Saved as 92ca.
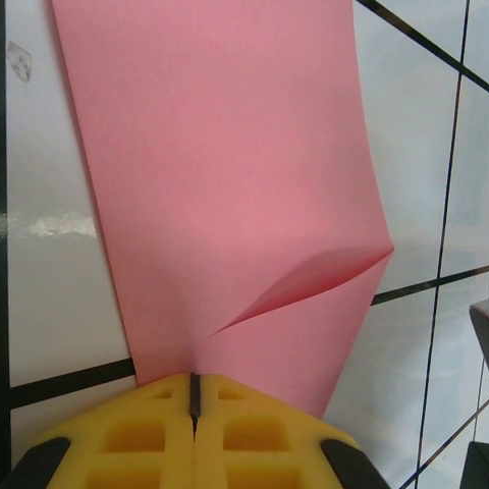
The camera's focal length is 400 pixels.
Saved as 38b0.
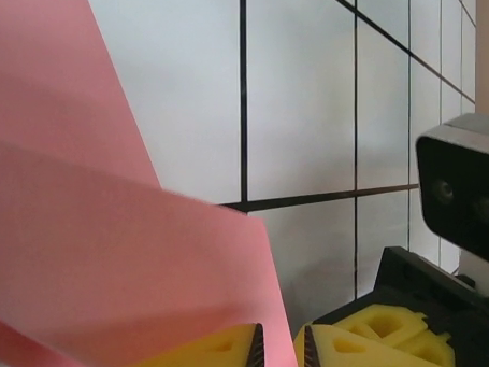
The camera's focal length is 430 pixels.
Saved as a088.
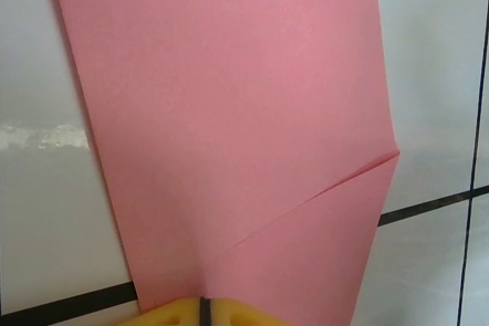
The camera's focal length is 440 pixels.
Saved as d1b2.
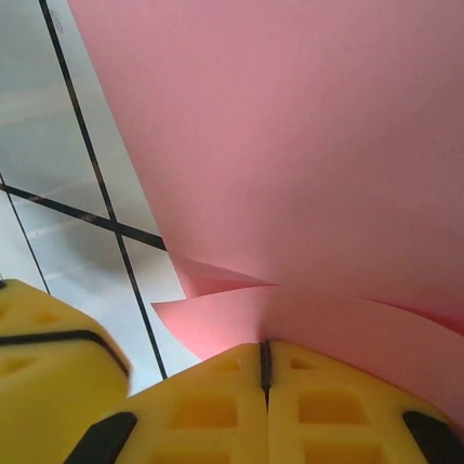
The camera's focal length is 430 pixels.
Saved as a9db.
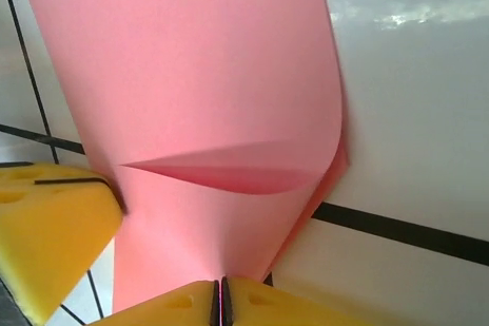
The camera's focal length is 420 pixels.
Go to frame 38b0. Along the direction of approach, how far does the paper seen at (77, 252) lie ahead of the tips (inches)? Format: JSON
{"value_in": 0.4}
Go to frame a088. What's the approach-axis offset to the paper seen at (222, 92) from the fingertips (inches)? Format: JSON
{"value_in": 0.8}
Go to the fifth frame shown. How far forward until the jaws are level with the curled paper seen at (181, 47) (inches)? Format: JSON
{"value_in": 0.8}
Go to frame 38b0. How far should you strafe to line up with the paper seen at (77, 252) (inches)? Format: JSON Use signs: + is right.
{"right_in": -1.9}
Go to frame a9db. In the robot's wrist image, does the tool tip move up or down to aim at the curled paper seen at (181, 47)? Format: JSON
{"value": "up"}
